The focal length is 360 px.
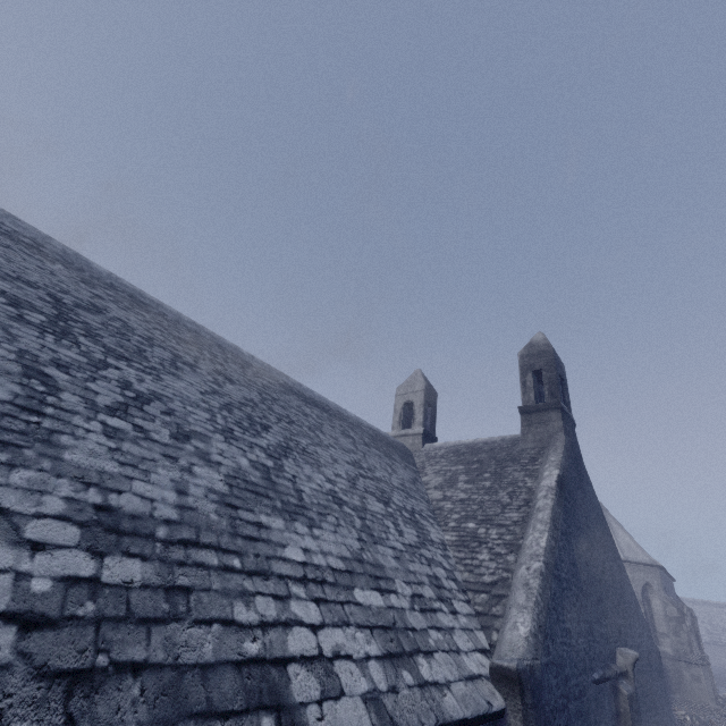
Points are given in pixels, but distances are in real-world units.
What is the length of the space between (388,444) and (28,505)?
11.6 meters

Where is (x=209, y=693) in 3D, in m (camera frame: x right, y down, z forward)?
(-1.01, 2.18, 2.39)

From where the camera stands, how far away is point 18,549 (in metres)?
2.34

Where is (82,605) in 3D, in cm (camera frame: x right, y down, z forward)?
(-180, 155, 233)

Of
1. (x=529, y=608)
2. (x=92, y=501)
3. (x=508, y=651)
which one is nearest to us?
(x=92, y=501)

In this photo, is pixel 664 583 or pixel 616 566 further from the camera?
pixel 664 583

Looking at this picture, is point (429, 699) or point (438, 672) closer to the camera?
point (429, 699)

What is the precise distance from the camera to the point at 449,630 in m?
5.20

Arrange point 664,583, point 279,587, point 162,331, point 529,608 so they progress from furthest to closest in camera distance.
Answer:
point 664,583 → point 162,331 → point 529,608 → point 279,587

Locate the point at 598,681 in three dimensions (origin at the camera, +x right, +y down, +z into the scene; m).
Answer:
(5.03, 6.80, 7.75)

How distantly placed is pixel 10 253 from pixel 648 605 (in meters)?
37.0

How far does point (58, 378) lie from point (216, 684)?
344cm

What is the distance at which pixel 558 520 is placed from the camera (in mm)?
7879

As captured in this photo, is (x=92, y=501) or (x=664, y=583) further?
(x=664, y=583)

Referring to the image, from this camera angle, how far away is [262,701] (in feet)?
8.46

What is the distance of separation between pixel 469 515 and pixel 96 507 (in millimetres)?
8305

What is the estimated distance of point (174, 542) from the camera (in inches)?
126

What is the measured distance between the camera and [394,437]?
53.6 ft

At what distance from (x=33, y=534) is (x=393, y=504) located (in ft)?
21.7

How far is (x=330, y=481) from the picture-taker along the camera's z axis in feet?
22.1

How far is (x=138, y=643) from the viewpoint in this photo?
2.36m

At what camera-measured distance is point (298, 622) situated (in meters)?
3.43

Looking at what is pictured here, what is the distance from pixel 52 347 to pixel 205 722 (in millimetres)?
4314
